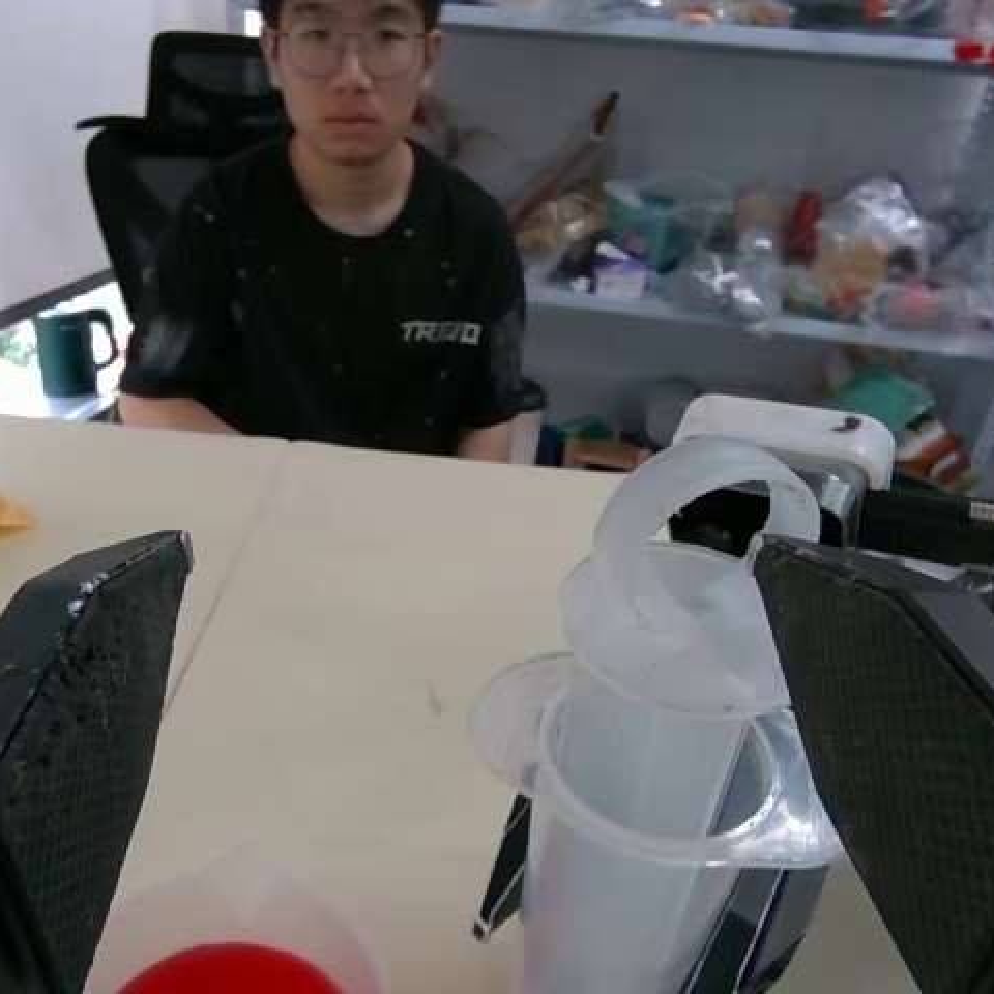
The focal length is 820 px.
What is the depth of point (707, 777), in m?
0.168
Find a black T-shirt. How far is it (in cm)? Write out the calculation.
Position in the image: (340, 268)
Edges: (154, 273), (523, 310)
Span in pixels = sqrt((523 - 154)^2 + (310 - 273)^2) = 371 px
True span: about 43.0 cm
Depth = focal length * true span / span in pixels = 820 * 43.0 / 371 = 95.0 cm
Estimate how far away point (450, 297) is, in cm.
93.2
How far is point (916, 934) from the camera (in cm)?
7.1
